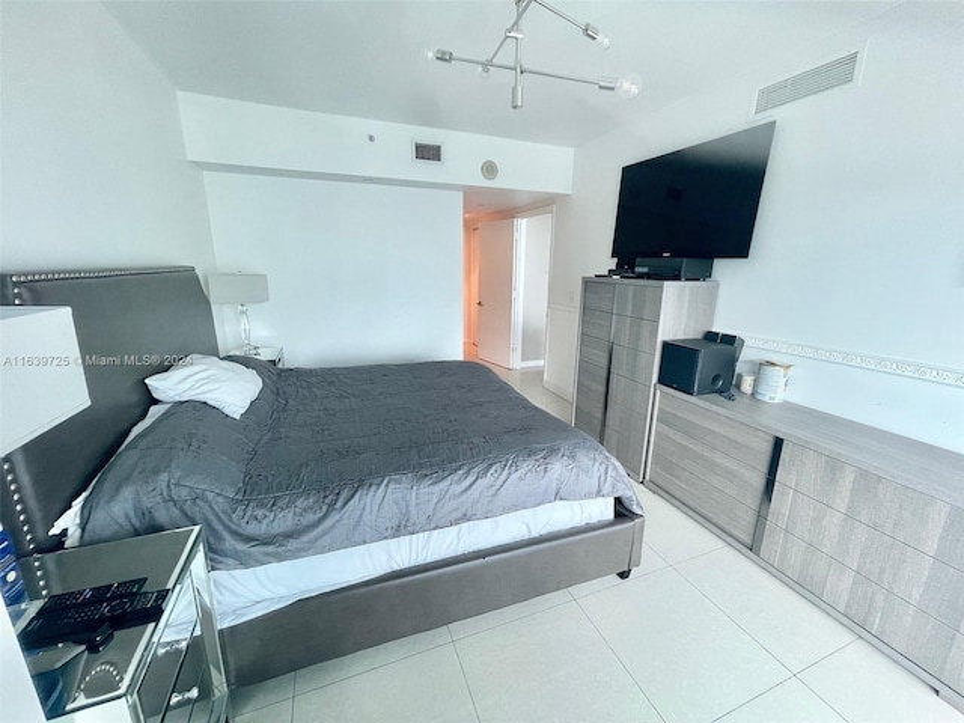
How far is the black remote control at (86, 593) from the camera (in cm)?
91.9
